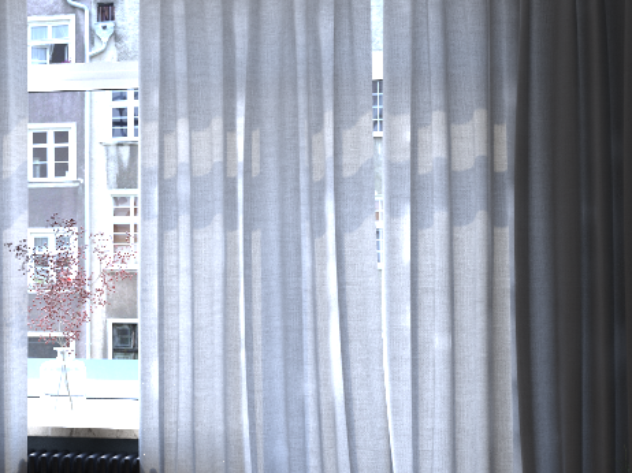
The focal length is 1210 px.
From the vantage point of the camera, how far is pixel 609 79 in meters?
4.16

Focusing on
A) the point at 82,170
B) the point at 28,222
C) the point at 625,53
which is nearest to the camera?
the point at 625,53

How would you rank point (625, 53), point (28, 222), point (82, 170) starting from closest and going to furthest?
point (625, 53) < point (28, 222) < point (82, 170)

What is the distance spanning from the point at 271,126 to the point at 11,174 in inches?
38.9

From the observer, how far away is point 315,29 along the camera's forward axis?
427 cm

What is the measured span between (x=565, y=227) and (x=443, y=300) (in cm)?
48

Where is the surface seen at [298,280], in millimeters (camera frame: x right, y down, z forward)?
(-62, 155, 4259)

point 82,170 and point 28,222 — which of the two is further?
point 82,170

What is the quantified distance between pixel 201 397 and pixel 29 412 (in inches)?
36.0

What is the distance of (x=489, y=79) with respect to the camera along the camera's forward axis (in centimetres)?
422

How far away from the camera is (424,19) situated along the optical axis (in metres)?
4.23

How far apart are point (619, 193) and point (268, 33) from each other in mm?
1329

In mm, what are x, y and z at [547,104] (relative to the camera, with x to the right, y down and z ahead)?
(786, -451, 4224)

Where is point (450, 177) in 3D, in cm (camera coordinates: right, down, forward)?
(46, -20, 422)

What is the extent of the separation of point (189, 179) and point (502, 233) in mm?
1119

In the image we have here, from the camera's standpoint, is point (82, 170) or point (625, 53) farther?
point (82, 170)

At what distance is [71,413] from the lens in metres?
4.59

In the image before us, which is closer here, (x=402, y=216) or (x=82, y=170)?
(x=402, y=216)

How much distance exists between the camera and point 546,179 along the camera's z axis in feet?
13.8

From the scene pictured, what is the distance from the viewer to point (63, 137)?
4834 mm

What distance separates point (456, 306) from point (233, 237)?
0.81 metres

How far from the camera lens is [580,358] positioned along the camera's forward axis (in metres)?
4.15

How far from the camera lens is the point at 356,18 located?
4.30 metres
